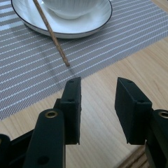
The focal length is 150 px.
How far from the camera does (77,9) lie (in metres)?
0.243

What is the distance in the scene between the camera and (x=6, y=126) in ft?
0.587

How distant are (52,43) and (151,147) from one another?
0.752 feet

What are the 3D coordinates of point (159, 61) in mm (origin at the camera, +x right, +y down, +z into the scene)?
(138, -41, 276)

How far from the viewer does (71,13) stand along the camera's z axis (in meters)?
0.252

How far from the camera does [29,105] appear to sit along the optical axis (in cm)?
19.7

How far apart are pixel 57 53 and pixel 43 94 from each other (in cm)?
7.7

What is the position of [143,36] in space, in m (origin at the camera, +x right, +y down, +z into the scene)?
(0.120, -0.096, 0.306)

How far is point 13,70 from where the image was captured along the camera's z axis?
0.724ft

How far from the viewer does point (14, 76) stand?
0.216 m

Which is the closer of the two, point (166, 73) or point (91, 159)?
point (91, 159)

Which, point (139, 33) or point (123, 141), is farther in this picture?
point (139, 33)

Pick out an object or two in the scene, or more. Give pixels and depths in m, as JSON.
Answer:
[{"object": "mat", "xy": [35, 67], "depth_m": 0.229}]

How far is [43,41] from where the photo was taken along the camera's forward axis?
0.260m

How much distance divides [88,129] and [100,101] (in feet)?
0.141

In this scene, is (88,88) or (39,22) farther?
(39,22)

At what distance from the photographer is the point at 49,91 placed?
211 millimetres

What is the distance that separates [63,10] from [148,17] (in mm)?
210
